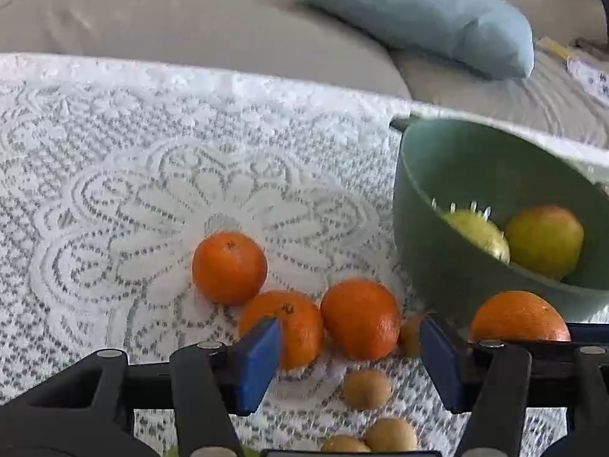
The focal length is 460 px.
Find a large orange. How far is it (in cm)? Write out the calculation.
Position in the image: (229, 269)
Opposite edges: (191, 268), (267, 268)
Size in pixels = 267 - 191 = 76 px
Actual size ≈ 4.2 cm
Distance = focal length · actual size / size in pixels = 460 · 4.2 / 76 = 25.4 cm
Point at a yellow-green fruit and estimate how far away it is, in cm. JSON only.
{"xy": [545, 239], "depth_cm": 32.9}
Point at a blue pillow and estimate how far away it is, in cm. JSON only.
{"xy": [435, 15], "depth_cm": 71.7}
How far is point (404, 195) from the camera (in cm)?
27.8
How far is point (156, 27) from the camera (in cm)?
56.7
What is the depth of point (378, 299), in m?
0.244
